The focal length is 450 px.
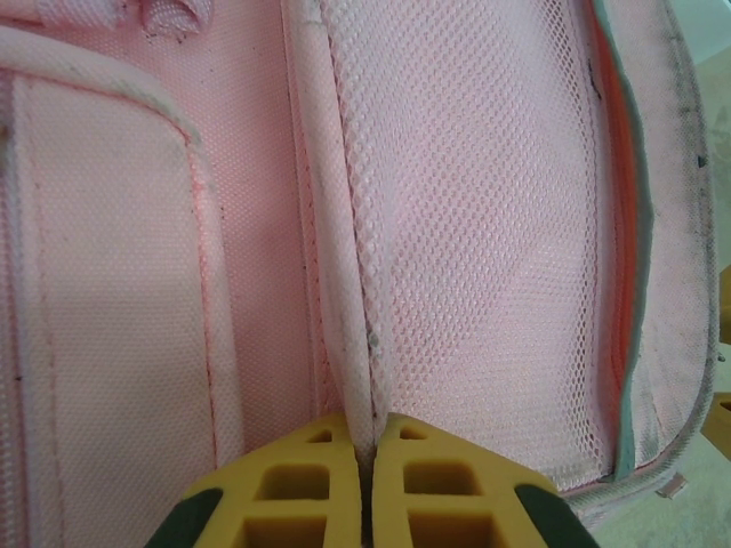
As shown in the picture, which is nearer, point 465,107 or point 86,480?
point 86,480

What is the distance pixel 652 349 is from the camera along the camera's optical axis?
0.441 ft

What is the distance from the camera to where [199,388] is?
0.275 ft

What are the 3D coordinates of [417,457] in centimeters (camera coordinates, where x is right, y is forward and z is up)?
(0.9, 7.2, -3.0)

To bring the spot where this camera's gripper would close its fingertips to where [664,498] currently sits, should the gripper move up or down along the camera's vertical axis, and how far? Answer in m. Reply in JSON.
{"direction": "down", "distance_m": 0.103}

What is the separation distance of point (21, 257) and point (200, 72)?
0.05 meters

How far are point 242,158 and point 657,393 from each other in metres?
0.14

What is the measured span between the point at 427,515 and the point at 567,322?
80 millimetres

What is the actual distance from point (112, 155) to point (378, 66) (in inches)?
2.06

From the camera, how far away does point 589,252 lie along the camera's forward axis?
0.13m

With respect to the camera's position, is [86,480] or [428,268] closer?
[86,480]

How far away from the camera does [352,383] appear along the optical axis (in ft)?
0.24

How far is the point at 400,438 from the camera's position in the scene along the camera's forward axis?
8.0 cm

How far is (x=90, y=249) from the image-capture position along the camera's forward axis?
7.7 centimetres

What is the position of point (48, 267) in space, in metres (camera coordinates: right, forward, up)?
(-0.052, 0.074, 0.001)

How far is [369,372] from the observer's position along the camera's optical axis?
0.07m

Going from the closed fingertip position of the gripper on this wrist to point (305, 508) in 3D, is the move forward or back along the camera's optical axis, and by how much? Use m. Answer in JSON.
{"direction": "back", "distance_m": 0.034}

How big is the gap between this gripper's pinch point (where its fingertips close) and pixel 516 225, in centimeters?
6.1

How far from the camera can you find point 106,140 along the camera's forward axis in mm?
80

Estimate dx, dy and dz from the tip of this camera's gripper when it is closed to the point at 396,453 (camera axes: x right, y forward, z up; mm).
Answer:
(5, -21, 4)

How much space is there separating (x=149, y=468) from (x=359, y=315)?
0.157ft

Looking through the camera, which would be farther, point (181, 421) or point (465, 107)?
point (465, 107)

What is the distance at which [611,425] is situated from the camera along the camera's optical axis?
0.405 ft

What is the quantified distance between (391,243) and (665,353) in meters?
0.11

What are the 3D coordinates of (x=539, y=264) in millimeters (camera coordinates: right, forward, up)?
(46, 115, 2)
